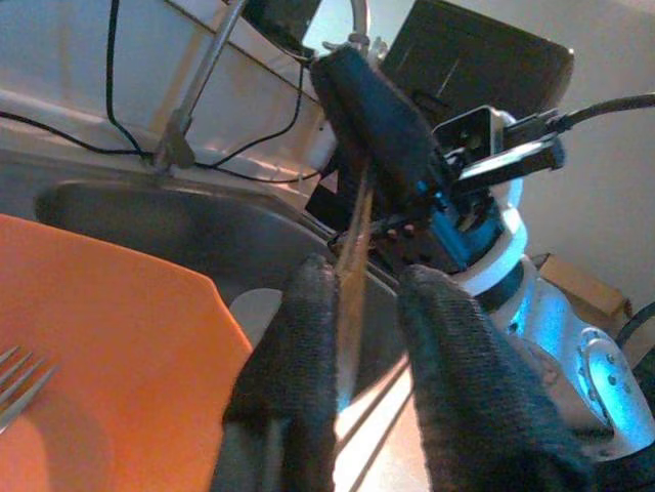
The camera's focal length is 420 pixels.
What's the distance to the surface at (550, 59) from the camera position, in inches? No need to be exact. The depth is 23 inches.
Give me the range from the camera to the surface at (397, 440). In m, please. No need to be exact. Maybe 0.31 metres.
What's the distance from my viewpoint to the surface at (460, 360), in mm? Looks like 66 millimetres.
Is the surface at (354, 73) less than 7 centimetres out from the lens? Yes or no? no
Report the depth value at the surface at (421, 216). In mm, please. Around 170 millimetres.
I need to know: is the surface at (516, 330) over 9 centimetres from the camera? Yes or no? yes
